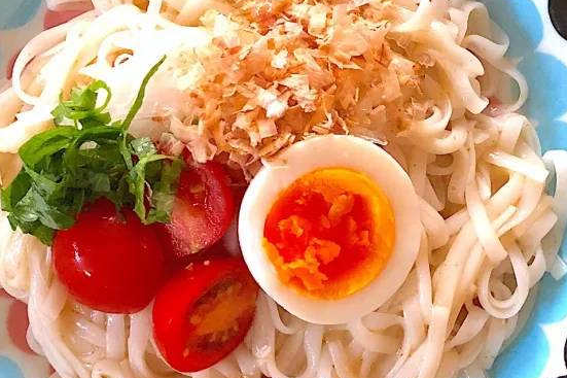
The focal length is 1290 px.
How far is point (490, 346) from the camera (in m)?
0.338
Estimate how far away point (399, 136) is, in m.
0.333
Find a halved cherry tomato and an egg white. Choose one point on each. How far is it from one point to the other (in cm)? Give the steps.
Halved cherry tomato: at (204, 312), depth: about 32.2 cm
Egg white: at (306, 165), depth: about 31.9 cm
Difference across the image: about 4.5 cm
Depth difference = 32.2 - 31.9 = 0.3 cm
Distance = sqrt(difference across the image^2 + depth difference^2) = sqrt(4.5^2 + 0.3^2) = 4.5 cm
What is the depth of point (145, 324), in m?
0.333
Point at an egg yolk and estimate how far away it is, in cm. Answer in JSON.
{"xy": [330, 233], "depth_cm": 32.2}
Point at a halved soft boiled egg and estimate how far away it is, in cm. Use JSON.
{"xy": [330, 229], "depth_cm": 32.2}
